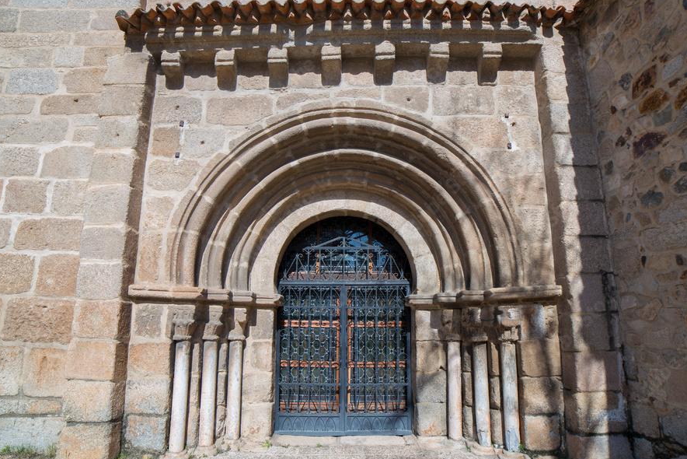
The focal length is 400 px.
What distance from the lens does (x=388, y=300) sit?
4.04 meters

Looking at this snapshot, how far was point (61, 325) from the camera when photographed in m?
3.45

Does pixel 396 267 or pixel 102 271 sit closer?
pixel 102 271

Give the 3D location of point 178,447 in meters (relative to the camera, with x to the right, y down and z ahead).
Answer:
(-1.32, 1.74, 3.28)

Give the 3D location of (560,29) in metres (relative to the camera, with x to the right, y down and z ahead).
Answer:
(2.04, -1.88, 3.62)

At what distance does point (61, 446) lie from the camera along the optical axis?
3.14 meters

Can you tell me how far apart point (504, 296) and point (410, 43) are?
2.42m

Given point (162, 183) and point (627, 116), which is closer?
point (627, 116)

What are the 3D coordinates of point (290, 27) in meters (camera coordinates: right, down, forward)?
(-0.49, -1.87, 3.66)

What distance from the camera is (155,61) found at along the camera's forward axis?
382 centimetres

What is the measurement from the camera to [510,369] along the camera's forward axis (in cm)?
326

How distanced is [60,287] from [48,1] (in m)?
2.83

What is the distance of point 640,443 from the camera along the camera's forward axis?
292 cm

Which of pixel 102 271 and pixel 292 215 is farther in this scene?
pixel 292 215

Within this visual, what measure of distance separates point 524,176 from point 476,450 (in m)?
2.38

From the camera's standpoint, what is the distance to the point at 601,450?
296 centimetres

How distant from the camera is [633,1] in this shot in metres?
3.03

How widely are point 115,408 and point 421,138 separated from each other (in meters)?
3.38

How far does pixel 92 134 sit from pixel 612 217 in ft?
15.2

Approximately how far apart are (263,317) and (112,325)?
122 centimetres

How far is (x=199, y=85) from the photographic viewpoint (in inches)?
152
